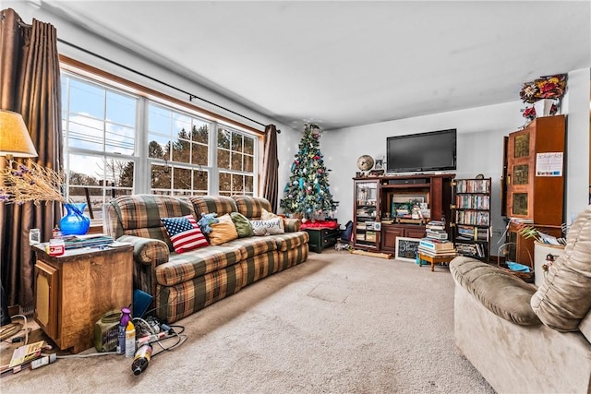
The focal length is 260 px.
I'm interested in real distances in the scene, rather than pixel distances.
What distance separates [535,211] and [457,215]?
1.06 metres

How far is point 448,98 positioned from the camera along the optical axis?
3.84 meters

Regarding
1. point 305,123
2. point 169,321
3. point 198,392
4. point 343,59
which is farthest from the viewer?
point 305,123

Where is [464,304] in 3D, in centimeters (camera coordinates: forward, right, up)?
(146, 93, -59)

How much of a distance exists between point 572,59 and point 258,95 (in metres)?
3.56

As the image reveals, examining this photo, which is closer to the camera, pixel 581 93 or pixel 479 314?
pixel 479 314

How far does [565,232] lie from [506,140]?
4.79 feet

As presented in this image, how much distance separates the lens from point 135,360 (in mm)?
1403

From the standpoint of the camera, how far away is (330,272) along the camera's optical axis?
10.7 ft

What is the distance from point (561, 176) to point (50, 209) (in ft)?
16.6

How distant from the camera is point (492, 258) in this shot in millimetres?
3988

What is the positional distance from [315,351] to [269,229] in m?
1.98

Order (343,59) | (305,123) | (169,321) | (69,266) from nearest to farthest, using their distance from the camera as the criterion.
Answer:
(69,266) < (169,321) < (343,59) < (305,123)

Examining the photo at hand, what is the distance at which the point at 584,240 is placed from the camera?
80 centimetres

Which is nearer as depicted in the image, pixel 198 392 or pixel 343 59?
pixel 198 392

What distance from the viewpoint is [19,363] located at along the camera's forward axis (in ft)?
4.51

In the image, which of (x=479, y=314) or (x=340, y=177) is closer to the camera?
(x=479, y=314)

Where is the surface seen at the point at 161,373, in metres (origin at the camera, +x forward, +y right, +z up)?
(1.38, -0.70, -0.92)

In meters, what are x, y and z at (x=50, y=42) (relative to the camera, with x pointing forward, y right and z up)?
(2.06, -1.92, 1.21)

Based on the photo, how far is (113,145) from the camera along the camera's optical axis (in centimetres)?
275

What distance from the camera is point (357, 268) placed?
3461 mm

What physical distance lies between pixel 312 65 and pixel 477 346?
2.81 m

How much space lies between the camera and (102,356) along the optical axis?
1510 millimetres
